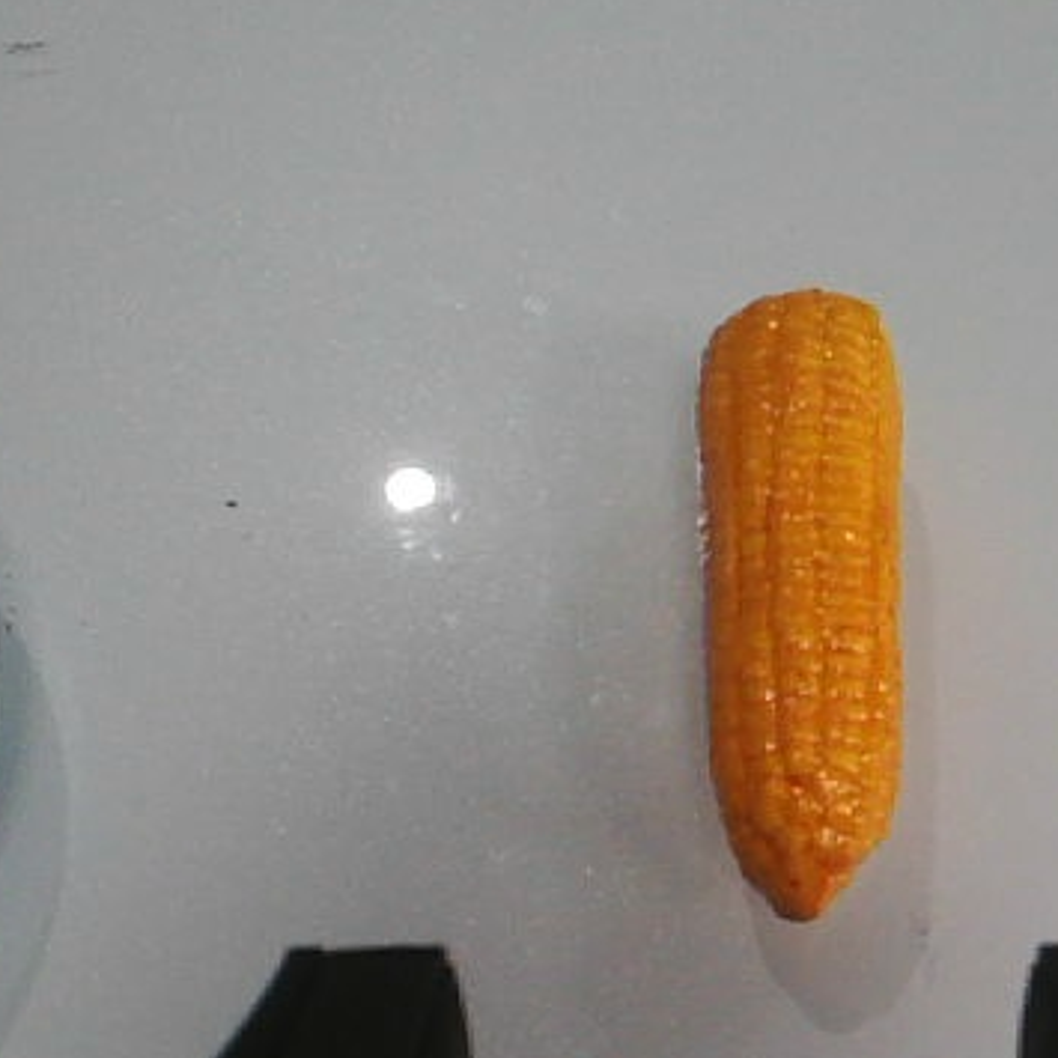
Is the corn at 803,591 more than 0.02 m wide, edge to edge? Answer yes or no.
yes
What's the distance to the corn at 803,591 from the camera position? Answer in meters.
0.287 m
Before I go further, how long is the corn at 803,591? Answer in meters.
0.131 m
